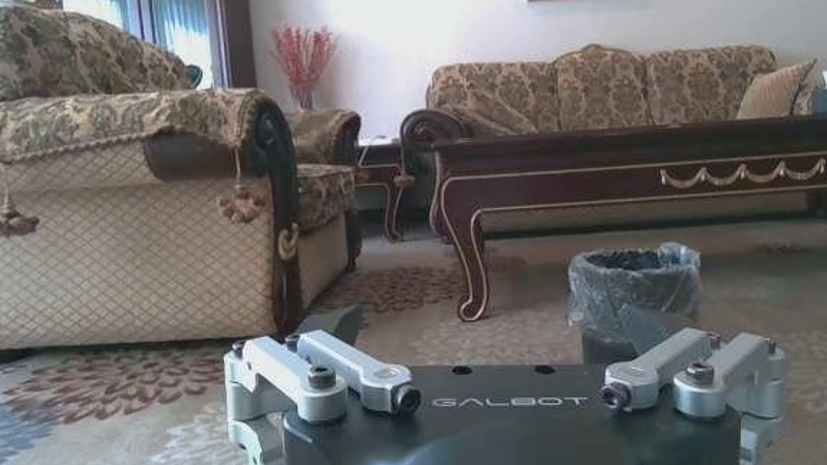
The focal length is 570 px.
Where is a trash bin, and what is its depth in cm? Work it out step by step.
Pixel: (646, 279)
Endpoints: (569, 310), (699, 295)
Size in pixels = √((699 - 569)² + (310 - 295)²) = 131 px
Actual size ≈ 22.5 cm
Depth = focal length · actual size / size in pixels = 570 · 22.5 / 131 = 97.9 cm
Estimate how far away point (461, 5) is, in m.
3.51
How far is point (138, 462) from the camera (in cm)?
93.7
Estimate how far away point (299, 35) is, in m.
3.34
